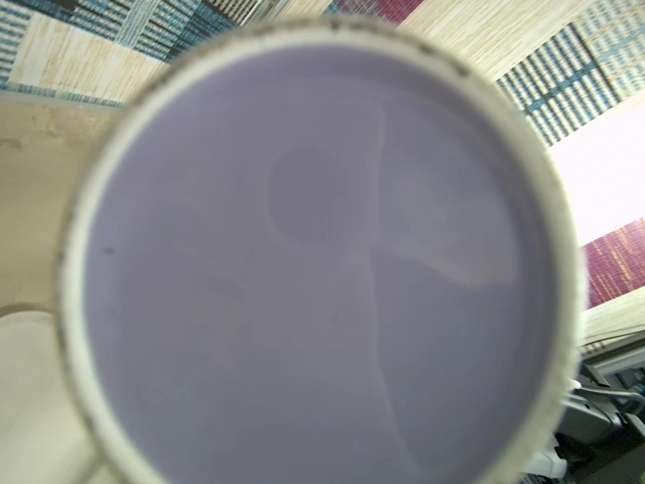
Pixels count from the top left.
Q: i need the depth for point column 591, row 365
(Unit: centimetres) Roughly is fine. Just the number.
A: 63
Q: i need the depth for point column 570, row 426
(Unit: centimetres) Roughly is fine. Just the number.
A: 34
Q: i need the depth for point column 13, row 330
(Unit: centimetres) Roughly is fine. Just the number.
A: 25
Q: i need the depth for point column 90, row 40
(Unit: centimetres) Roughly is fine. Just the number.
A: 41
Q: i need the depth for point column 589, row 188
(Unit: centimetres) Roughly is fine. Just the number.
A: 55
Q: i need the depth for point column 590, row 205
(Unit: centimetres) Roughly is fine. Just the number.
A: 56
